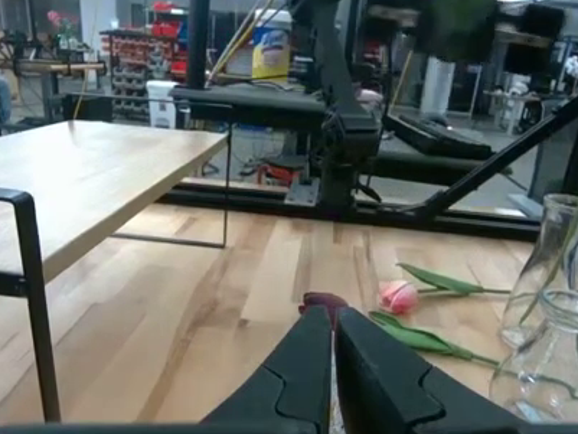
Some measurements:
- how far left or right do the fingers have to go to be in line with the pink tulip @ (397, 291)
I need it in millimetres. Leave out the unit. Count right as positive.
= 98
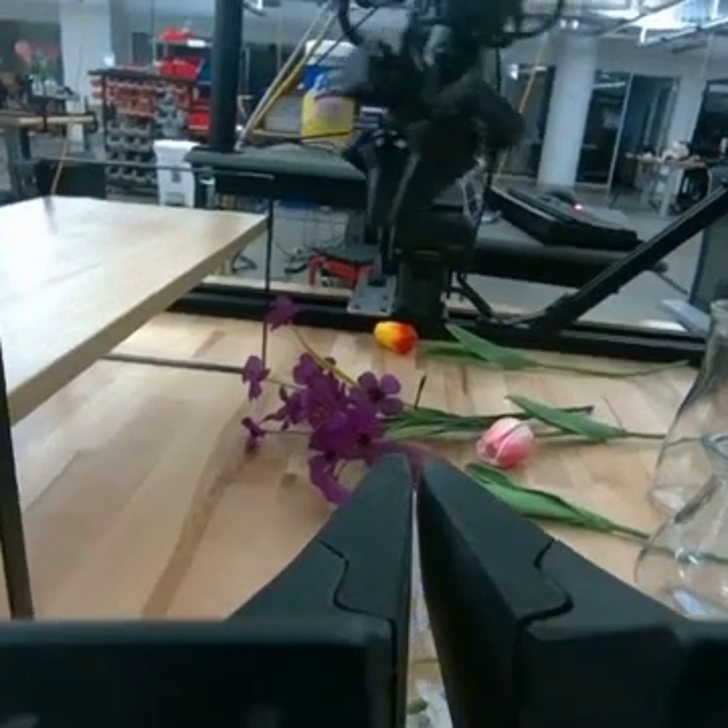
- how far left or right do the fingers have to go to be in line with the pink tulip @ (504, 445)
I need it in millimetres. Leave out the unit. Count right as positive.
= 97
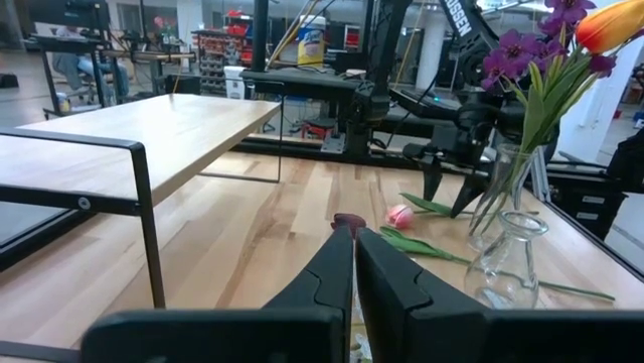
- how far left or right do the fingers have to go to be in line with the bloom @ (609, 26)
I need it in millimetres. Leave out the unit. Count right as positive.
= 218
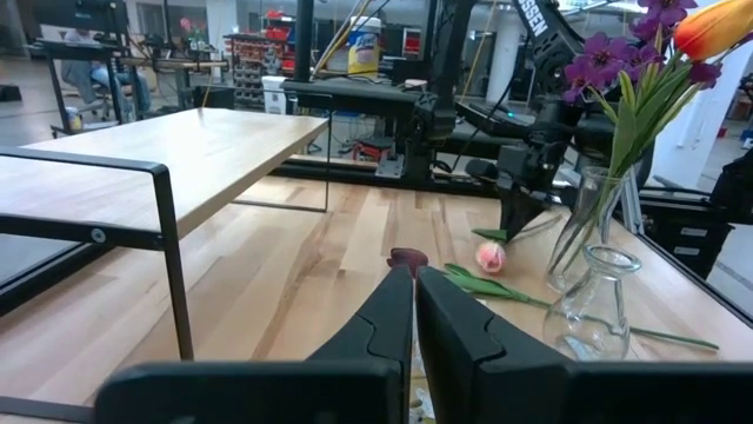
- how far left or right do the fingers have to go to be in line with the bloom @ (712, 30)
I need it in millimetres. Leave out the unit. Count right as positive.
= 218
